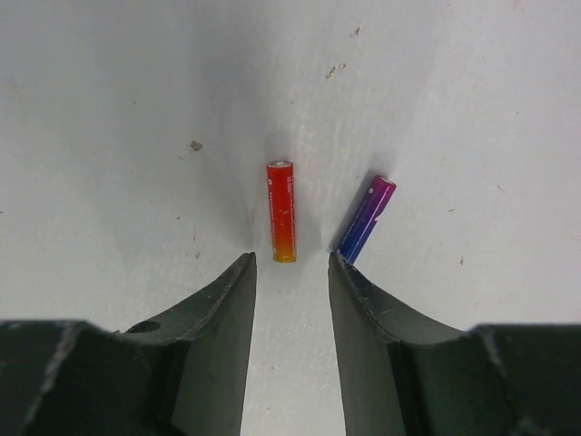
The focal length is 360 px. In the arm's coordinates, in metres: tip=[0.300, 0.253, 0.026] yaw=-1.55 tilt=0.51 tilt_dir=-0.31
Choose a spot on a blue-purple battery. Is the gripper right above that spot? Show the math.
Blue-purple battery: at (366, 219)
Going straight down, the gripper lands at: (290, 256)
Error right in the image ≈ 0.033 m
Error up in the image ≈ 0.014 m
Image right, in the arm's axes = (cos(yaw), sin(yaw)) = (cos(-1.55), sin(-1.55)) = (0.021, -1.000)
Image up, in the arm's axes = (-sin(yaw), cos(yaw)) = (1.000, 0.021)
Move = error right × image right + error up × image up = 0.033 × (0.021, -1.000) + 0.014 × (1.000, 0.021) = (0.015, -0.033) m
Goal = tip + move = (0.300, 0.253) + (0.015, -0.033) = (0.315, 0.220) m
Length of the move = √(0.015² + (-0.033)²) = 0.036 m
Lined up (within 0.02 m)? 0.036 ≥ 0.02, so no
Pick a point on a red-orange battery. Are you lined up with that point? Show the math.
Red-orange battery: at (281, 211)
Going straight down, the gripper lands at: (290, 256)
Error right in the image ≈ -0.004 m
Error up in the image ≈ 0.022 m
Image right, in the arm's axes = (cos(yaw), sin(yaw)) = (cos(-1.55), sin(-1.55)) = (0.021, -1.000)
Image up, in the arm's axes = (-sin(yaw), cos(yaw)) = (1.000, 0.021)
Move = error right × image right + error up × image up = -0.004 × (0.021, -1.000) + 0.022 × (1.000, 0.021) = (0.022, 0.004) m
Goal = tip + move = (0.300, 0.253) + (0.022, 0.004) = (0.322, 0.257) m
Length of the move = √(0.022² + 0.004²) = 0.022 m
Lined up (within 0.02 m)? 0.022 ≥ 0.02, so no
